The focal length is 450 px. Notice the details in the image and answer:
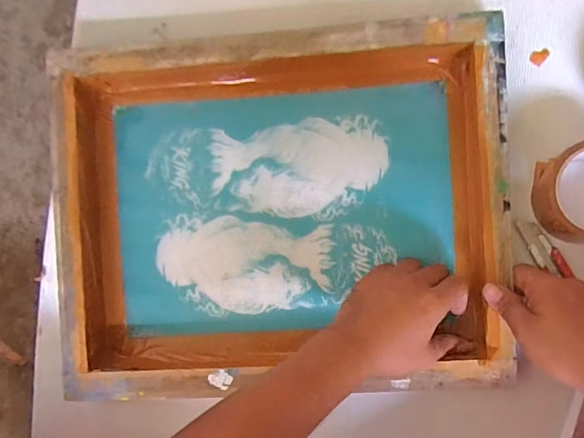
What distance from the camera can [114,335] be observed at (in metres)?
0.501

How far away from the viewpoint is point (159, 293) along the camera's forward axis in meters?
0.499

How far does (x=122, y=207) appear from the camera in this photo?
51.9 centimetres

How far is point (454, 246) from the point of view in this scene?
45.6 centimetres

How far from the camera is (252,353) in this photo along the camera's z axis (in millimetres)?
479

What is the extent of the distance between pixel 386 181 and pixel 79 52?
33.5cm

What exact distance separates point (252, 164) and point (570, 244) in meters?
0.336

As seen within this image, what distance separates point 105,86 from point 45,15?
191 millimetres

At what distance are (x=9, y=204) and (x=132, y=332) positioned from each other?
0.254 meters

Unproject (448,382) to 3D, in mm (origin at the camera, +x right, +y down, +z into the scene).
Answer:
(150, 157, 409)

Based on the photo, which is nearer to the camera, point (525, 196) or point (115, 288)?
point (525, 196)

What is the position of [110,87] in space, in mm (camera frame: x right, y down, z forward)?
(-188, -135, 520)

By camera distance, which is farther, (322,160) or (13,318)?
(13,318)

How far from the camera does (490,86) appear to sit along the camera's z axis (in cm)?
43.1

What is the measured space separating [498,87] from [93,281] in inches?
17.63

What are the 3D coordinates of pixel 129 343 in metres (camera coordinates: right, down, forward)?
(-0.175, 0.137, 0.500)

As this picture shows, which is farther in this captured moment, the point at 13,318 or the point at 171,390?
the point at 13,318

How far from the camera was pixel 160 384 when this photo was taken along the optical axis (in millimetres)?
454

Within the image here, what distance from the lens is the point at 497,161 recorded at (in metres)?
0.422

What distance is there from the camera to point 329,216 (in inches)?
18.93

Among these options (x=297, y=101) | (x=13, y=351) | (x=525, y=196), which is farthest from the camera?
(x=13, y=351)

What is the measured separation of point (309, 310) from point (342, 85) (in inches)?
9.33

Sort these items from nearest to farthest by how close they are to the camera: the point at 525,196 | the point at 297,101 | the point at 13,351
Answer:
1. the point at 525,196
2. the point at 297,101
3. the point at 13,351
